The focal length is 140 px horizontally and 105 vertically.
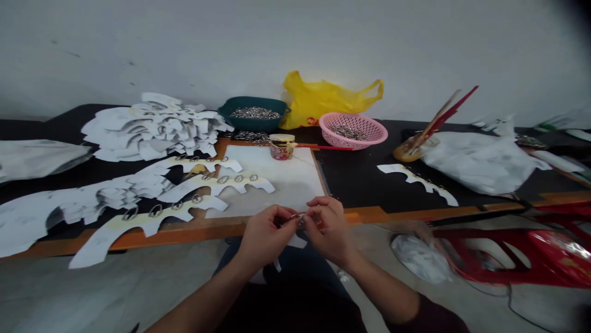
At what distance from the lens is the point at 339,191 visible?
1.383 feet

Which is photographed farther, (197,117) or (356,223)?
(197,117)

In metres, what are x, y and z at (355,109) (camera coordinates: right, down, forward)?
(0.208, -0.264, 0.511)

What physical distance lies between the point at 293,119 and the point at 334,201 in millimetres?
413

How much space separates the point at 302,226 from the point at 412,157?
48.2 centimetres

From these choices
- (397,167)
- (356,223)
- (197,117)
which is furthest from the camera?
(397,167)

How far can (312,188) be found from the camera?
0.368 metres

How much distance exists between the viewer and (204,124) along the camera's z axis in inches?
16.07

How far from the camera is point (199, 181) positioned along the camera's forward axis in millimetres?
341

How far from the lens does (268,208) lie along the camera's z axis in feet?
0.731

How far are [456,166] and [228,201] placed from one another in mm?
644

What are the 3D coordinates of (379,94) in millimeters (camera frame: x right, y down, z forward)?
(269, -307, 468)

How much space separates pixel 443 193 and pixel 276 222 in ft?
1.640

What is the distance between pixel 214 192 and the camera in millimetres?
325

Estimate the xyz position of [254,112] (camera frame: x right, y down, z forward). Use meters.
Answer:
(-0.150, -0.243, 0.500)

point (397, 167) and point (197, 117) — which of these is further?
point (397, 167)

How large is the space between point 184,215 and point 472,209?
712mm

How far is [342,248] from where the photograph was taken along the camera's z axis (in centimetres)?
20.0

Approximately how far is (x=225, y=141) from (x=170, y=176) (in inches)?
7.83

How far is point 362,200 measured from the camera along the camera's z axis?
0.422 m

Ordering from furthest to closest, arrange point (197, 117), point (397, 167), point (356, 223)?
point (397, 167), point (197, 117), point (356, 223)

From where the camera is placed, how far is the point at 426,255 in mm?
903
